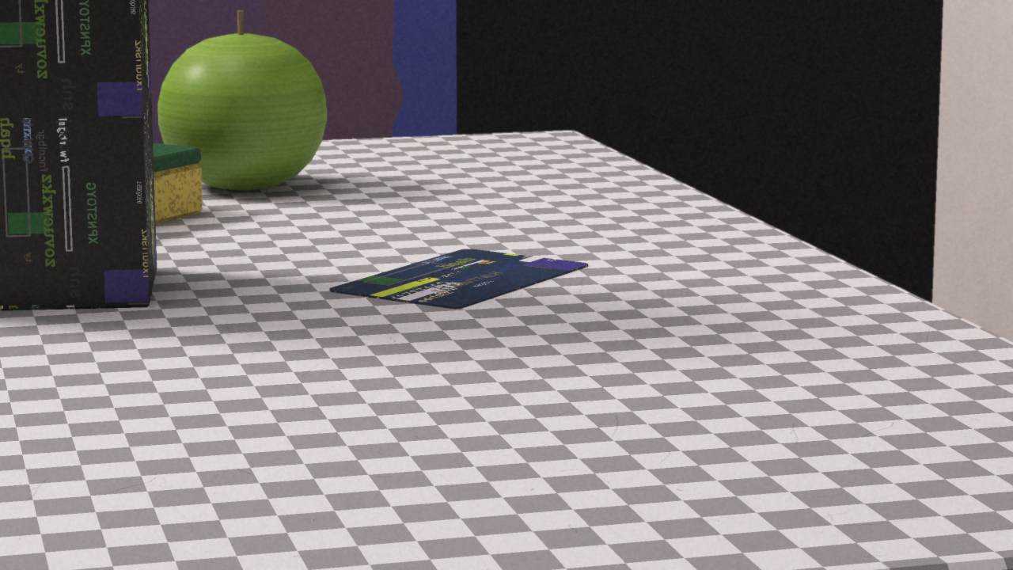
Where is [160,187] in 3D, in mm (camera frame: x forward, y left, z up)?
(920, 135, 38)

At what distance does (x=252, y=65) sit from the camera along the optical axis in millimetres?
969

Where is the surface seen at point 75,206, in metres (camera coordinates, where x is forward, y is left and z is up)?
(0.765, 0.140, 0.026)

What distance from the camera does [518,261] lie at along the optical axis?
845mm

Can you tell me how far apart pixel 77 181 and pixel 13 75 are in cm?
3.9

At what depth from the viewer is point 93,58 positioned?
2.481 feet

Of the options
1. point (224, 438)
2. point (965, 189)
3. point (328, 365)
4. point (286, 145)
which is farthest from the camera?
point (965, 189)

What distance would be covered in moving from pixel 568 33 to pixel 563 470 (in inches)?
155.61

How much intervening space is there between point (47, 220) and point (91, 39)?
6.1cm

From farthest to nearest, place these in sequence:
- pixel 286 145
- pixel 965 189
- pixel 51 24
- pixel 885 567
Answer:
pixel 965 189
pixel 286 145
pixel 51 24
pixel 885 567

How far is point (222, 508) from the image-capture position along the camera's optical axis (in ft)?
1.83

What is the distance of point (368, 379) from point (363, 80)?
78.3cm

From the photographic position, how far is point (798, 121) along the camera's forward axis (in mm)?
4296

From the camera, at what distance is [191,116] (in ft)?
3.18

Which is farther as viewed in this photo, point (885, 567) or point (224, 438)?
point (224, 438)

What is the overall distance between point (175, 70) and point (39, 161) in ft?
0.74

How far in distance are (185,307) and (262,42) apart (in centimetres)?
23.3

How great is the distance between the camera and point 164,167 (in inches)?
36.26

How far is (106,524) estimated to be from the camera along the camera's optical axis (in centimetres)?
54.7

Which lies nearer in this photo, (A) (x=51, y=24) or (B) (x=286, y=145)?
(A) (x=51, y=24)

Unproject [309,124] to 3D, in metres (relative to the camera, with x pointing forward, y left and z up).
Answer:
(0.981, 0.082, 0.067)

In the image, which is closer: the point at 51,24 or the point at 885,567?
the point at 885,567

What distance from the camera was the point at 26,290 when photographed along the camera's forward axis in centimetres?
76.9
